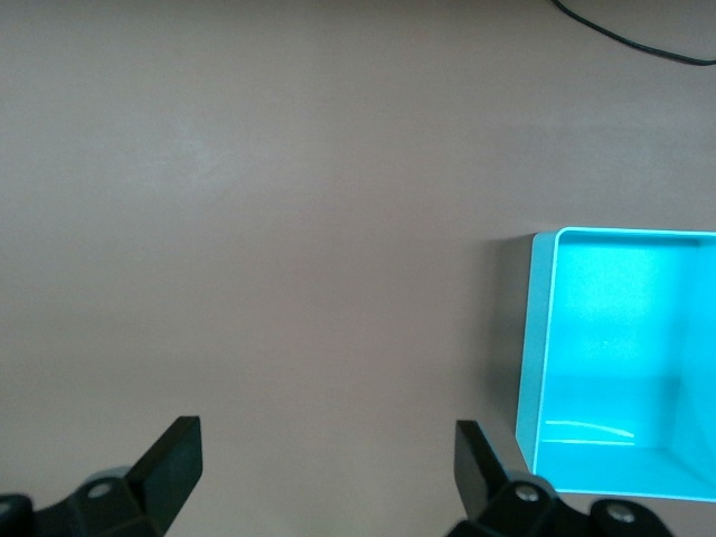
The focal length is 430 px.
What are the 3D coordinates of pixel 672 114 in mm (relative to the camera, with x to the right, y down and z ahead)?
(403, -201, 553)

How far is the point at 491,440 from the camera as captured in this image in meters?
0.623

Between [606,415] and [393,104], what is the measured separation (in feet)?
1.724

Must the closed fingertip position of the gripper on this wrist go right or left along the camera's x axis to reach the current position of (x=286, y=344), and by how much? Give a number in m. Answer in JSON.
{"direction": "left", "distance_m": 0.094}

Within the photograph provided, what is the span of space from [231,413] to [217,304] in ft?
0.533

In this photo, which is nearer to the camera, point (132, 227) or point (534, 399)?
point (534, 399)

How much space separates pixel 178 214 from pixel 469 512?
0.567 m

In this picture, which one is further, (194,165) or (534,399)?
(194,165)

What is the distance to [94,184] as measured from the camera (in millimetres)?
593

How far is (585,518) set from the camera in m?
0.101

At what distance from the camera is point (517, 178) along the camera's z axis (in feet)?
1.878

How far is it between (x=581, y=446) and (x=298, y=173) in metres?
0.551

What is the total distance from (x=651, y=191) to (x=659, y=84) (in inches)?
5.34

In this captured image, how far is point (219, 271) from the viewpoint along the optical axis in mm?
603

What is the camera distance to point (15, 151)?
59.2 centimetres

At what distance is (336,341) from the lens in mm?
610

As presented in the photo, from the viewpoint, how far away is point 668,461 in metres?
0.586

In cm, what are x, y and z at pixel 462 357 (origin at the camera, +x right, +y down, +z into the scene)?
(14.3, 12.2, 60.7)

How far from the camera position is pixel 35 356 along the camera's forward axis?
0.631 m

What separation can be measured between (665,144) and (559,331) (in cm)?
27.9

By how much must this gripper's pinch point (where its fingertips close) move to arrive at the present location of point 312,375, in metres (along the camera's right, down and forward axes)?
(-0.058, 0.090, 0.455)

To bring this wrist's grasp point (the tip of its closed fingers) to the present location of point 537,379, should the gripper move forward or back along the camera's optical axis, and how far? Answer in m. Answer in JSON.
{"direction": "forward", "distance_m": 0.370}

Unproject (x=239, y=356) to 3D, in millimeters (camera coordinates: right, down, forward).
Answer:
(-173, 123, 619)

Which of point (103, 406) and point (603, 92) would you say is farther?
point (103, 406)

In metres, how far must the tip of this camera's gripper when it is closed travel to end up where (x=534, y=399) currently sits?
0.452
